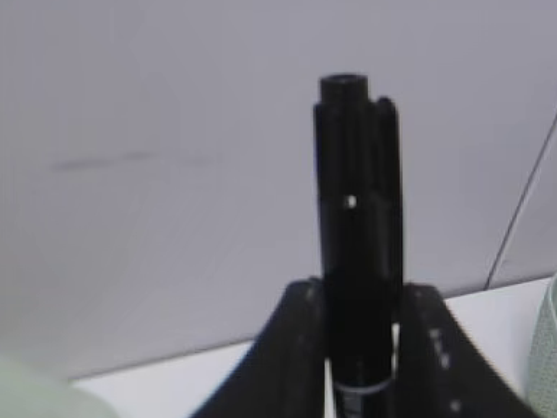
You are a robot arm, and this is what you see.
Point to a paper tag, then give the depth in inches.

I don't see the paper tag anywhere in the frame.

